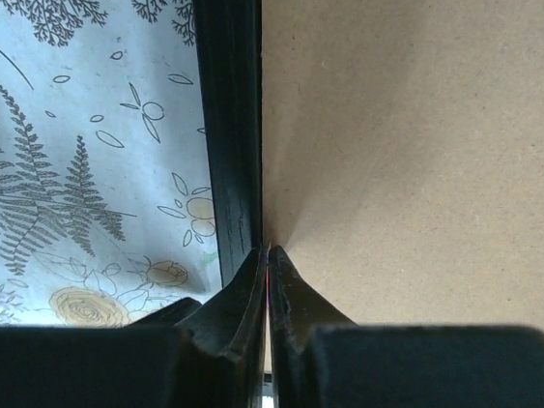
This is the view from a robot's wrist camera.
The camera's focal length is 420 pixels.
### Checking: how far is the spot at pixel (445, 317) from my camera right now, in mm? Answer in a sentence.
The spot at pixel (445, 317) sits 174mm from the camera.

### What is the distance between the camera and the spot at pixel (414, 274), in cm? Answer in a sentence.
Seen from the camera, the spot at pixel (414, 274) lies at a depth of 16.0cm.

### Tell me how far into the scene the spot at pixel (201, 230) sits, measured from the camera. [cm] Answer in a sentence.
The spot at pixel (201, 230) has a depth from the camera of 16.6cm.

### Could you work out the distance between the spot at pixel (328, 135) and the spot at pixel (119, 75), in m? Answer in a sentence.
From the spot at pixel (328, 135) to the spot at pixel (119, 75) it is 0.066m.

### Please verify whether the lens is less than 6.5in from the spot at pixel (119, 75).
yes

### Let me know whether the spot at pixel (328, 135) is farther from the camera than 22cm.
no

